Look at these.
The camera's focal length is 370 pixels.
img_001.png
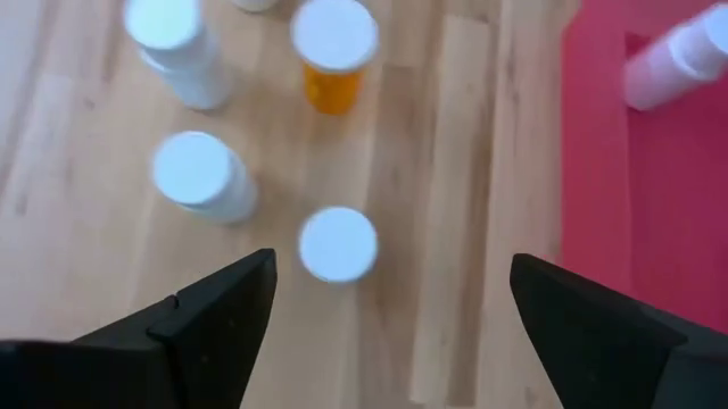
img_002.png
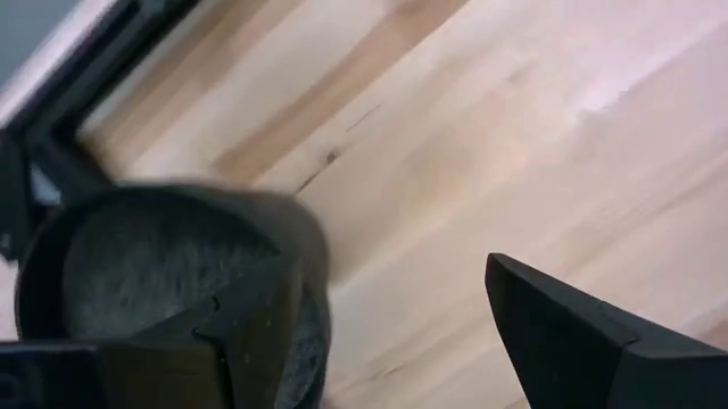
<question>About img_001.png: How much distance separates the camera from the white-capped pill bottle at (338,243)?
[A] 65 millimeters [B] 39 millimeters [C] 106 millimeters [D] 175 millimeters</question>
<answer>D</answer>
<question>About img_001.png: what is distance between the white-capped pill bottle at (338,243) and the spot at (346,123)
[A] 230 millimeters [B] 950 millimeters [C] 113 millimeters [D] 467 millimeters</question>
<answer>C</answer>
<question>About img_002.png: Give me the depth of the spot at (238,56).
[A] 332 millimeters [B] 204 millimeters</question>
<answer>B</answer>
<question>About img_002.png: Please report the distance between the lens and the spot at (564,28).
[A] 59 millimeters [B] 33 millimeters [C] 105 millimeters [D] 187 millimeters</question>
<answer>D</answer>
